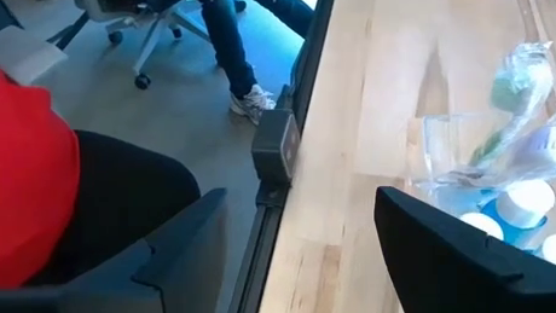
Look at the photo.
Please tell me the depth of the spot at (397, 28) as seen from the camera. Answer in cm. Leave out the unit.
44.7
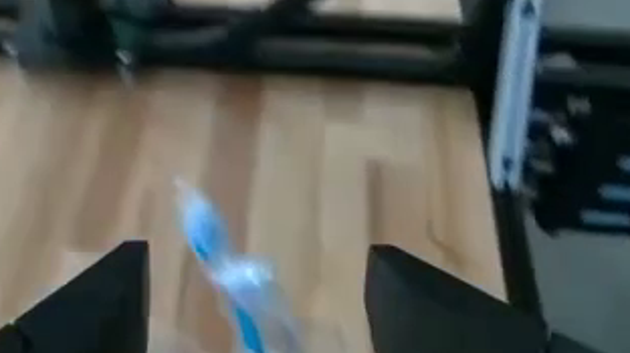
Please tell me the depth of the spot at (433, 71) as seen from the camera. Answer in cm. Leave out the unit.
60.3
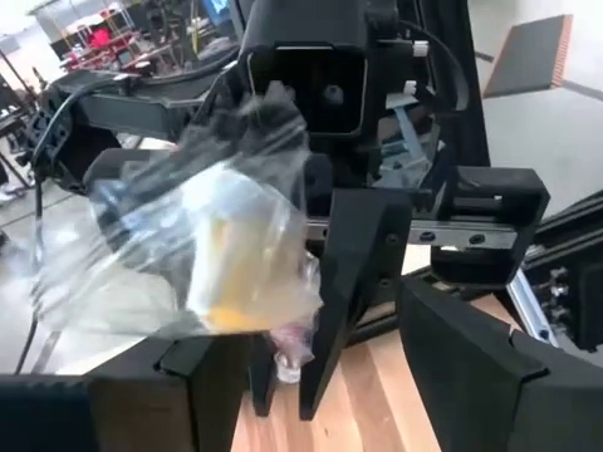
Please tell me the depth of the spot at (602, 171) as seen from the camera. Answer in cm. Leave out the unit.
199.7
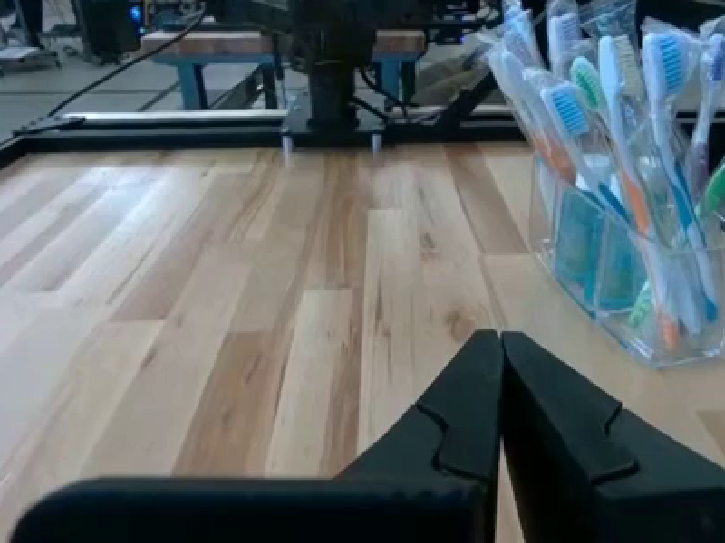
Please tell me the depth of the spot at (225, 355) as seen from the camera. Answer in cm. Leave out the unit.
35.9
